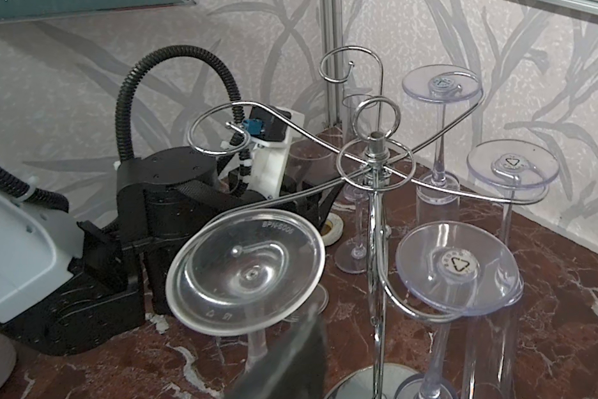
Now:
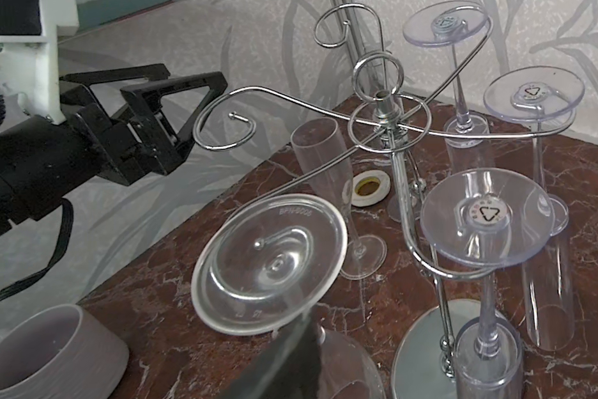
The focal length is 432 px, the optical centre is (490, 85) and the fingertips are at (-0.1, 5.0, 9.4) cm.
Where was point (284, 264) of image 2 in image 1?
[258, 275]
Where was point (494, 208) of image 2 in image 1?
[464, 260]
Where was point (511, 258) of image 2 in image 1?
[475, 309]
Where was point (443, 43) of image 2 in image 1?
[436, 100]
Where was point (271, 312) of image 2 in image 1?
[238, 319]
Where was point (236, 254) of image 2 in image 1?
[214, 256]
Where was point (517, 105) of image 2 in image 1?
[496, 171]
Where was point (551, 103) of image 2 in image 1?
[527, 176]
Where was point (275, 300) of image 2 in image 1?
[245, 307]
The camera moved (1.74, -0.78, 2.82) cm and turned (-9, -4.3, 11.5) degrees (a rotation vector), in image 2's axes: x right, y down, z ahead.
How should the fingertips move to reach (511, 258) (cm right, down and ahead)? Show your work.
Same point in image 1: (475, 309)
Lens distortion: small, but non-square pixels can throw off triangulation
Depth: about 20.5 cm
Right of the camera: about 1.0 cm
Down from the camera: about 7.7 cm
Offset = (right, down, depth) - fingertips = (1.0, 7.7, 20.5) - (-0.1, 5.0, 9.4) = (1.1, 2.7, 11.1) cm
If I closed now, would that point be between the fingertips? no
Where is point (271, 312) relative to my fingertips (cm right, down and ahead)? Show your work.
Same point in image 1: (238, 319)
Lens distortion: small
With the camera's turn undone = (238, 319) rotated by (9, 4.3, -11.5) degrees = (335, 268)
Parallax in x = 335 - 271 = 64 px
Pixels from centre = 335 - 490 = -155 px
Depth = (focal length * move right - pixels from centre * move ahead) / parallax = (432 * 1.74 - (-155) * 2.82) / 64 = (751.68 - (-437.1)) / 64 = 1188.78 / 64 = 18.6 cm
Right of the camera: about -9.4 cm
Down from the camera: about 9.1 cm
Offset = (right, down, depth) - fingertips = (-9.4, 9.1, 18.6) - (-0.1, 5.0, 9.4) = (-9.3, 4.1, 9.2) cm
If I closed now, would that point be between the fingertips? no
